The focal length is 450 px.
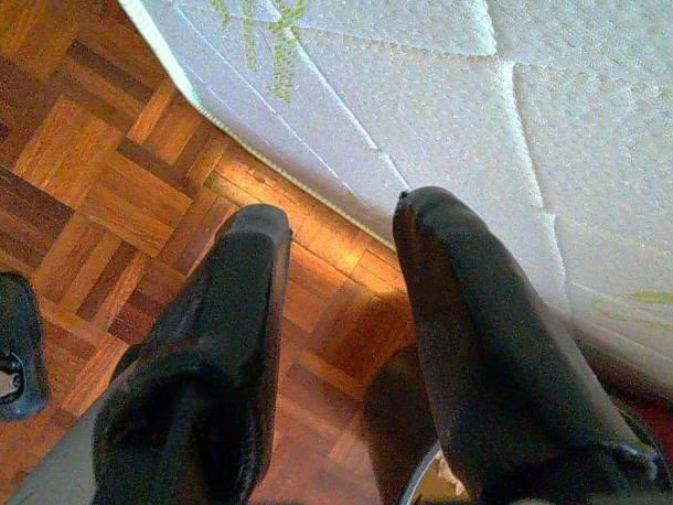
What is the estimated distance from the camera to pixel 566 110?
16.4 centimetres

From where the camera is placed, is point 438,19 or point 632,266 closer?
point 438,19

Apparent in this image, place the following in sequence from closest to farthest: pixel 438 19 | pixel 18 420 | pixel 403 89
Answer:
pixel 438 19, pixel 403 89, pixel 18 420

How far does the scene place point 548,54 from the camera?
145 millimetres

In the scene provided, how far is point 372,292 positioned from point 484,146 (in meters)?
0.513

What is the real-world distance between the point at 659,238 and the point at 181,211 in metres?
0.601

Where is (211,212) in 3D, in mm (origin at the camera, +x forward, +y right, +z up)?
(674, -189, 61)

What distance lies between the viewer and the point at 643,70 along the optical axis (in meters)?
0.129

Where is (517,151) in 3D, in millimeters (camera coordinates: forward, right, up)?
(208, 85, 47)

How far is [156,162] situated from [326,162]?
32.0 centimetres

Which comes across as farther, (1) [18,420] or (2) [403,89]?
(1) [18,420]

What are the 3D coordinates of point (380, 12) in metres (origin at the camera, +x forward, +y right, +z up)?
(0.175, 0.017, 0.095)

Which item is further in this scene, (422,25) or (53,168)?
(53,168)

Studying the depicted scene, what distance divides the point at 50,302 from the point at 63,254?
0.077 metres

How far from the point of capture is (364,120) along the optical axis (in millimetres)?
279

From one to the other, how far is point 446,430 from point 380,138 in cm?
23.7

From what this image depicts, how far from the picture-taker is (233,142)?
26.43 inches

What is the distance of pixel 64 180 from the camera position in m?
0.642

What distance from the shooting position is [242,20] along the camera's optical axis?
0.843 feet

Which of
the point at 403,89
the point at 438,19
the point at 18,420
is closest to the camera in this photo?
the point at 438,19

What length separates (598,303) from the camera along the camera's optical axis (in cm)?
33.8

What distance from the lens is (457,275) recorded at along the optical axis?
6.8 centimetres
